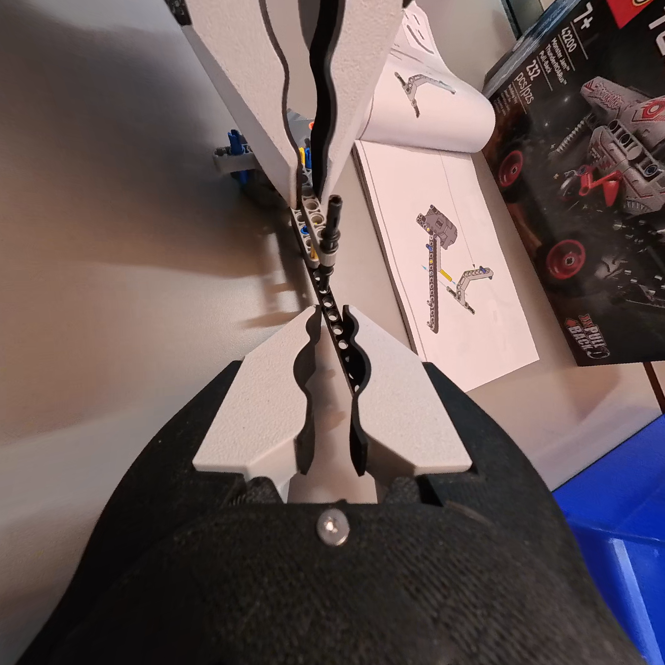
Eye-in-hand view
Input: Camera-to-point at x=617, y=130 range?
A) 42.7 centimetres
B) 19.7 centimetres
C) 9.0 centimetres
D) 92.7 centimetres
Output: B
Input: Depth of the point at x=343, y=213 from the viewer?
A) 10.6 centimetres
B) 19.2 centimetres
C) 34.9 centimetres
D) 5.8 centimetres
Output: B
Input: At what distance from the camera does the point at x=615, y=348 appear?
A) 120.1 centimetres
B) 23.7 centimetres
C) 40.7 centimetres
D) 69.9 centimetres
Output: B
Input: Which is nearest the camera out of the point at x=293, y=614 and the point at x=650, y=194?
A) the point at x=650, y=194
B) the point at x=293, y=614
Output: B
